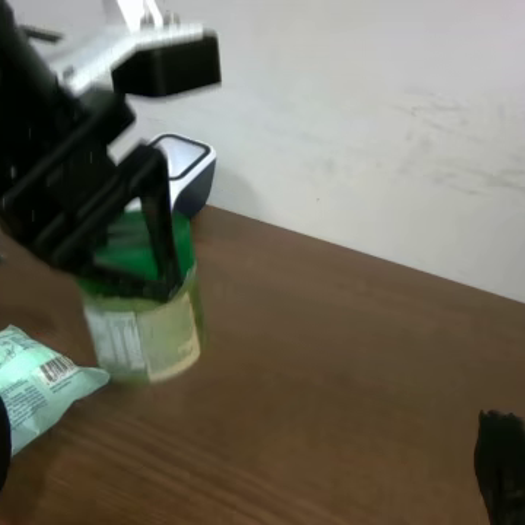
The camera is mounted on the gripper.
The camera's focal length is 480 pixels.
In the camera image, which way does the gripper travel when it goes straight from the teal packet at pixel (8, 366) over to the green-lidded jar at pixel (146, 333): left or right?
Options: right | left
right
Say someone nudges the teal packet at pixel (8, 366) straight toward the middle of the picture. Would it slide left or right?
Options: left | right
right
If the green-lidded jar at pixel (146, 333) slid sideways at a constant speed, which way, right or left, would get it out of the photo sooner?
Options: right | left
left
